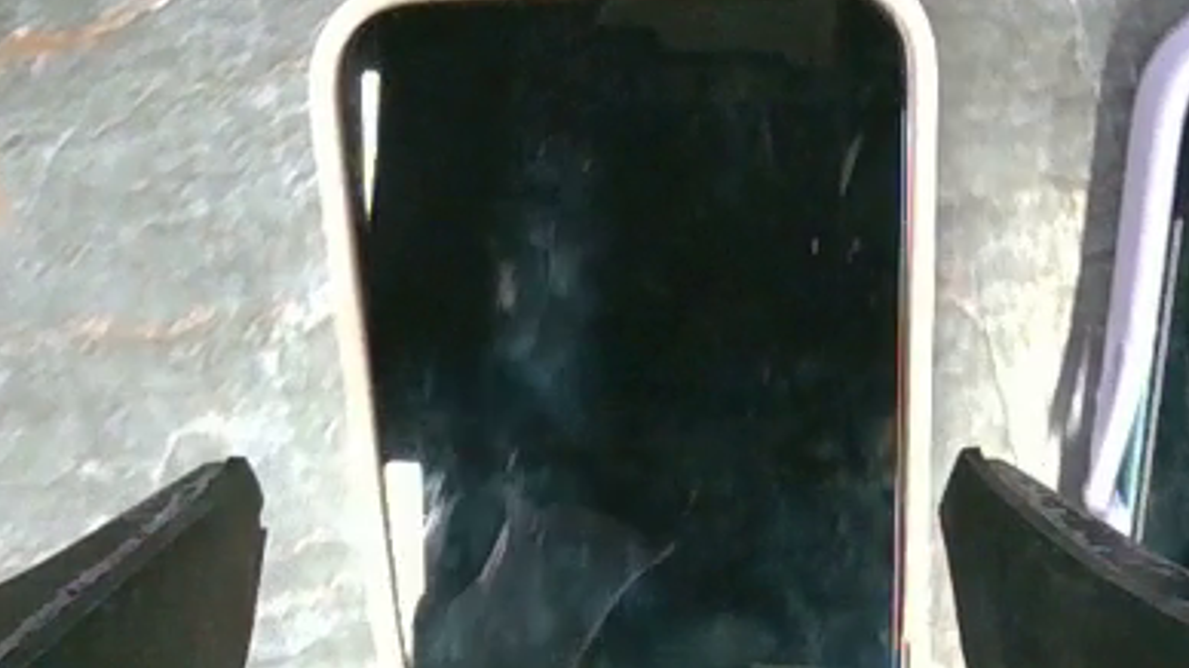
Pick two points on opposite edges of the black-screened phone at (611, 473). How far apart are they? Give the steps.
Physical span ≈ 7.9 cm
Edges: (350, 473), (923, 473)
Span in the image = 923 - 350 = 573 px
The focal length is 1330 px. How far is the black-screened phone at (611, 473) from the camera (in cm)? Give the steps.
Distance = focal length * physical span / span in the image = 1330 * 7.9 / 573 = 18.3 cm
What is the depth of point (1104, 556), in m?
0.110
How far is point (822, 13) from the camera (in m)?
0.164
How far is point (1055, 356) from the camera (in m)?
0.178
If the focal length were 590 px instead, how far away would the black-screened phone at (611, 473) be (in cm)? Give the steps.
Distance = focal length * physical span / span in the image = 590 * 7.9 / 573 = 8.1 cm
